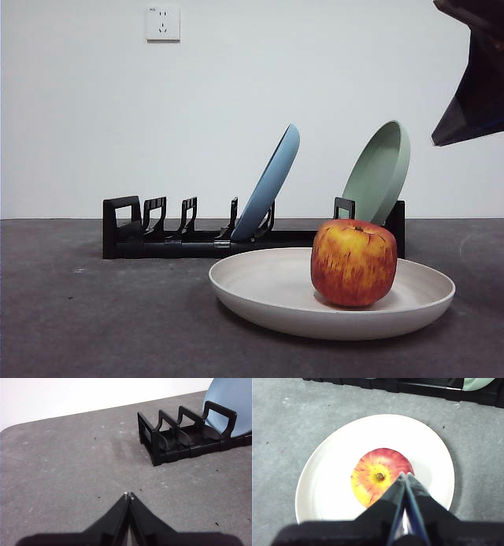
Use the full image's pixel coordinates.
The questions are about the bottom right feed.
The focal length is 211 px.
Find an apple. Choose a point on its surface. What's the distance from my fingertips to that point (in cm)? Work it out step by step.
Where the fingertips would meet: pixel (405, 479), depth ≈ 13.4 cm
Apple: pixel (377, 482), depth ≈ 21.9 cm
Forward = object depth - fingertip depth = 21.9 - 13.4 = 8.5 cm
Right of the fingertips ≈ -2.9 cm
Down from the fingertips ≈ 1.9 cm
Distance = √(forward² + right² + down²) = √(8.5² + (-2.9)² + 1.9²) = 9.2 cm
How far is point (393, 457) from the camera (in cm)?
22.3
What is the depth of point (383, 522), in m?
0.07
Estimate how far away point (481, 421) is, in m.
0.31
